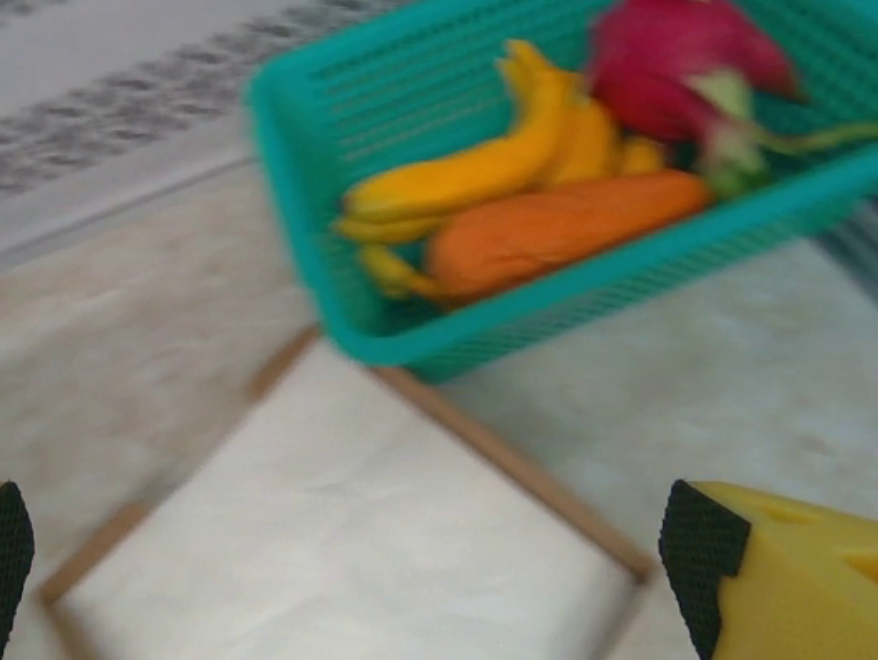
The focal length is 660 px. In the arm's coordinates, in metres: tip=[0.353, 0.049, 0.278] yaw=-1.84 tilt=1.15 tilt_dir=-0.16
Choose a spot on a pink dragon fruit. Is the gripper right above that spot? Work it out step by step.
Pink dragon fruit: at (678, 60)
Spot straight below the gripper: below the picture
Gap right in the picture ≈ 0.162 m
Gap up in the picture ≈ 0.308 m
Picture right, in the arm's axes = (cos(yaw), sin(yaw)) = (cos(-1.84), sin(-1.84)) = (-0.266, -0.964)
Picture up, in the arm's axes = (-sin(yaw), cos(yaw)) = (0.964, -0.266)
Move = gap right × picture right + gap up × picture up = 0.162 × (-0.266, -0.964) + 0.308 × (0.964, -0.266) = (0.254, -0.238) m
Target = tip + move = (0.353, 0.049) + (0.254, -0.238) = (0.607, -0.189) m
Length of the move = √(0.254² + (-0.238)²) = 0.348 m
Lined up (within 0.02 m)? 0.348 ≥ 0.02, so no
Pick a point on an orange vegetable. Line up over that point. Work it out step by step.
Orange vegetable: at (561, 228)
Spot straight below the gripper: below the picture
Gap right in the picture ≈ 0.071 m
Gap up in the picture ≈ 0.201 m
Picture right, in the arm's axes = (cos(yaw), sin(yaw)) = (cos(-1.84), sin(-1.84)) = (-0.266, -0.964)
Picture up, in the arm's axes = (-sin(yaw), cos(yaw)) = (0.964, -0.266)
Move = gap right × picture right + gap up × picture up = 0.071 × (-0.266, -0.964) + 0.201 × (0.964, -0.266) = (0.175, -0.122) m
Target = tip + move = (0.353, 0.049) + (0.175, -0.122) = (0.528, -0.073) m
Length of the move = √(0.175² + (-0.122)²) = 0.213 m
Lined up before moving (within 0.02 m)? 0.213 ≥ 0.02, so no
